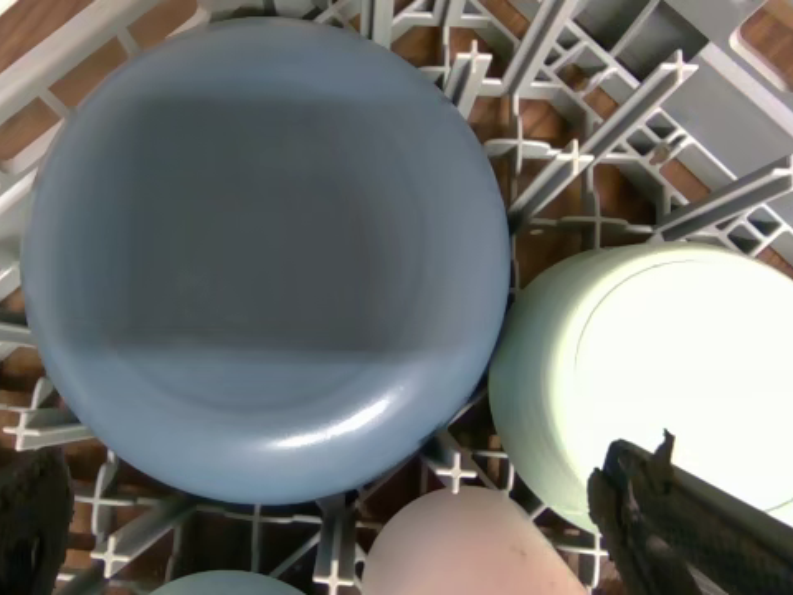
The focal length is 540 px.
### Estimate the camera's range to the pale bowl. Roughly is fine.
17 cm

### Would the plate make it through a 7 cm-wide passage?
no

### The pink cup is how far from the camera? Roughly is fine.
18 cm

